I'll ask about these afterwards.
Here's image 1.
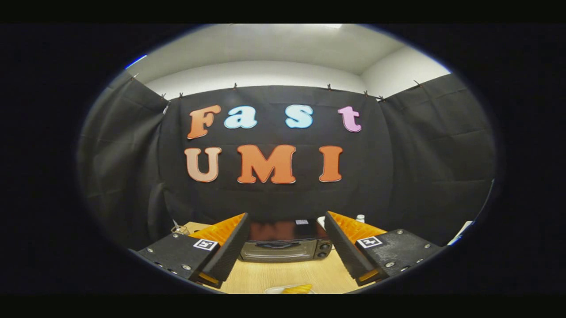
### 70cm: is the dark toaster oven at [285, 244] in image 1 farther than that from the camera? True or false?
False

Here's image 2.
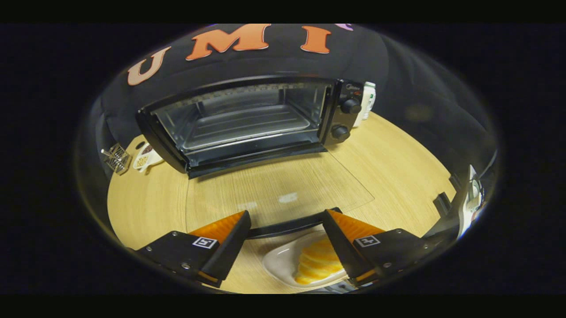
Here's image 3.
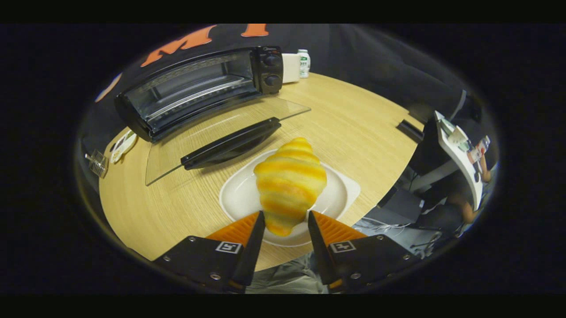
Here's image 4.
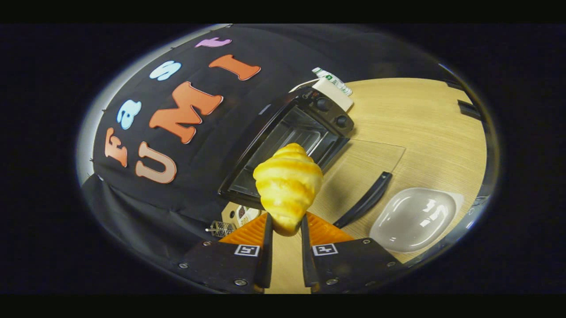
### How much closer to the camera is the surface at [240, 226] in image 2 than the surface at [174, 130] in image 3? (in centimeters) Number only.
11.7

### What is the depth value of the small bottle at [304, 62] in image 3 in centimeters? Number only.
42.1

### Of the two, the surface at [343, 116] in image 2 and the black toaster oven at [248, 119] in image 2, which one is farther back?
black toaster oven at [248, 119] in image 2

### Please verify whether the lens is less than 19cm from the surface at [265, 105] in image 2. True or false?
False

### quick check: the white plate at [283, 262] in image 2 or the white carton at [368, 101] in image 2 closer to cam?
white plate

